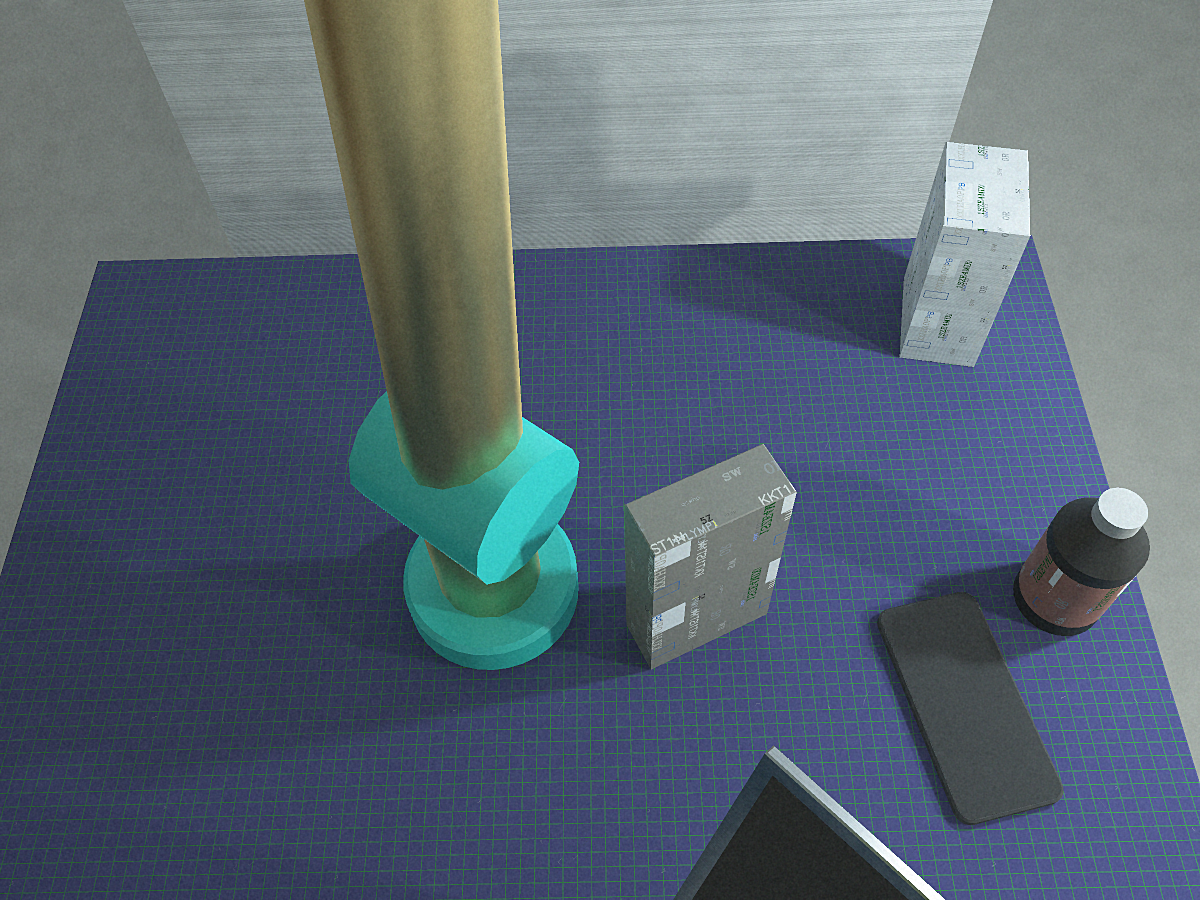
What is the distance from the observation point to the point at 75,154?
85.93 inches

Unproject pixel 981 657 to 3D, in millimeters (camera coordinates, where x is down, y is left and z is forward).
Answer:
(145, -267, 771)

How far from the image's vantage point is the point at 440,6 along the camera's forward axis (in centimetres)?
39.0

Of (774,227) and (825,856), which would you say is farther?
(774,227)

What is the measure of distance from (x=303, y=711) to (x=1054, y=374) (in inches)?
25.50

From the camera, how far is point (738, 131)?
1248 mm

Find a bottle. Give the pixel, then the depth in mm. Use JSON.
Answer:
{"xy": [1083, 562], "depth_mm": 712}

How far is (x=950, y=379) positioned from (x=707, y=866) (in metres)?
0.479

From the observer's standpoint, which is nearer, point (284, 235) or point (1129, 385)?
point (284, 235)

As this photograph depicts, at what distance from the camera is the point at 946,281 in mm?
839

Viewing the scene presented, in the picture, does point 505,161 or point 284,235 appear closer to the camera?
point 505,161

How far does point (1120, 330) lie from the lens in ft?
6.157

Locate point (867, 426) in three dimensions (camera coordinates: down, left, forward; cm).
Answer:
(-1.9, -21.5, 88.7)

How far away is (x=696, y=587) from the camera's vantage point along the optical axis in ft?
2.293

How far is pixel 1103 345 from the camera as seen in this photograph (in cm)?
186.0

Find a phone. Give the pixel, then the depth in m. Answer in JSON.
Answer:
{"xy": [968, 709], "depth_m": 0.751}

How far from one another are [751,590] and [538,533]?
0.531 feet

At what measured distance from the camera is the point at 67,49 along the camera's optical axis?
236.1 cm

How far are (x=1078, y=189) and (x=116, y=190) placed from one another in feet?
5.997
